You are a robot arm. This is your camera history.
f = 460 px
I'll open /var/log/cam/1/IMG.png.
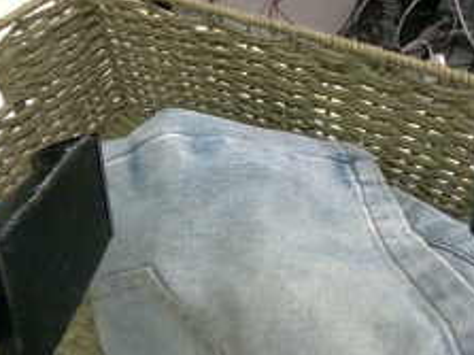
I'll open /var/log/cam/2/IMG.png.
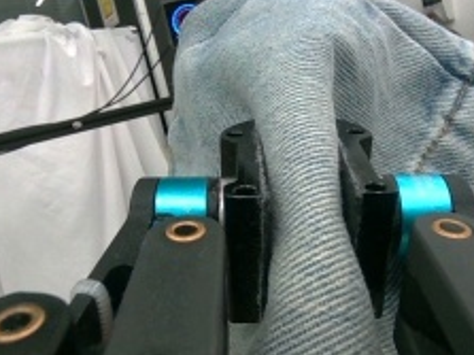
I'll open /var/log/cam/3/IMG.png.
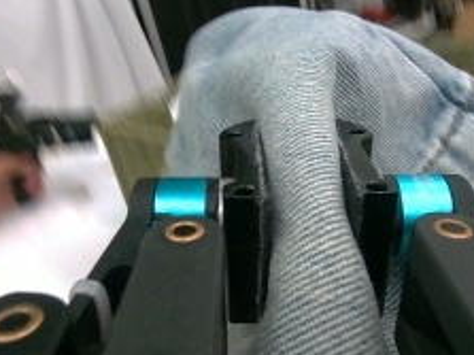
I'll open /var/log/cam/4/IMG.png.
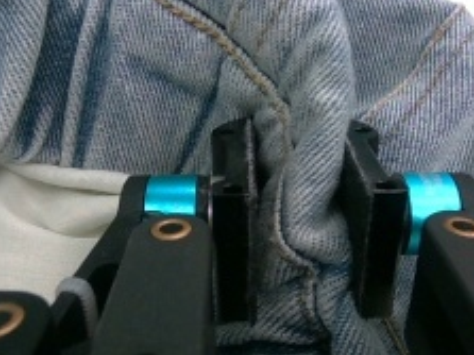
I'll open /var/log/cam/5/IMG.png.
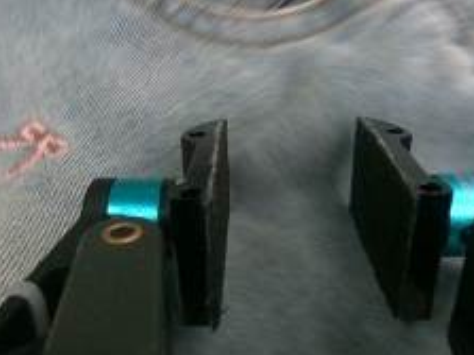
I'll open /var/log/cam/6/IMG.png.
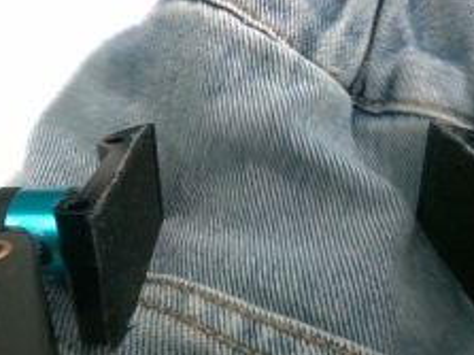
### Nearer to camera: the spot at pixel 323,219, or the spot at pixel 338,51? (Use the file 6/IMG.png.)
The spot at pixel 323,219 sits closer.

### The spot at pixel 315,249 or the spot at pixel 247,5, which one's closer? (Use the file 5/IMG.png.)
The spot at pixel 315,249 is nearer the lens.

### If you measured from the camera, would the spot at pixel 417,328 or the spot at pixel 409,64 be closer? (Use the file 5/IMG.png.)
Going with the spot at pixel 417,328.

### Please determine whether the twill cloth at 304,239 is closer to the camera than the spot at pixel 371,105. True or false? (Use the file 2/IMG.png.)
true

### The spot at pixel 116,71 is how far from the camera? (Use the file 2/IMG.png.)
About 2.045 metres from the camera.

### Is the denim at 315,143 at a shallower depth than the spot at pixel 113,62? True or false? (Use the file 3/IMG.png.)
true

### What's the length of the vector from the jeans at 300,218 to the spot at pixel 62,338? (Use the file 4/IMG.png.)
Estimated: 0.053 metres.

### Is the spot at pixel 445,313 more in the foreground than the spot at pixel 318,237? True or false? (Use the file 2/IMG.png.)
true

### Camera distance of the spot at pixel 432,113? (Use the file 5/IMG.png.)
0.120 metres from the camera.

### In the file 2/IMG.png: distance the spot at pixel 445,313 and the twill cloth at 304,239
About 0.032 metres apart.

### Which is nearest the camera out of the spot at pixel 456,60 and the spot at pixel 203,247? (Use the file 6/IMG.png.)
The spot at pixel 203,247 sits closer.

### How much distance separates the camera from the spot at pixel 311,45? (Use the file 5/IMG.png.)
Approximately 0.128 metres.

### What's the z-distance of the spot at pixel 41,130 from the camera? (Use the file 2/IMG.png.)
Roughly 1.216 metres from the viewpoint.

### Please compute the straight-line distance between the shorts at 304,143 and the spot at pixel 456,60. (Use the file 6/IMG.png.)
approx 0.051 metres

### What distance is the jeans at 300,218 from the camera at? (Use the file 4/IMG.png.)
Looks like 0.099 metres.

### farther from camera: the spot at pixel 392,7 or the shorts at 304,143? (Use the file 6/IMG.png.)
the spot at pixel 392,7

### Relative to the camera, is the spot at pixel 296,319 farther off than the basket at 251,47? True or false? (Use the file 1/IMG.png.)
false

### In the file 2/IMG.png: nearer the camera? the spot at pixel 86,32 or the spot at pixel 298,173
The spot at pixel 298,173.

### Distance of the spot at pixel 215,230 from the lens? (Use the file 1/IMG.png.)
About 0.192 metres from the camera.

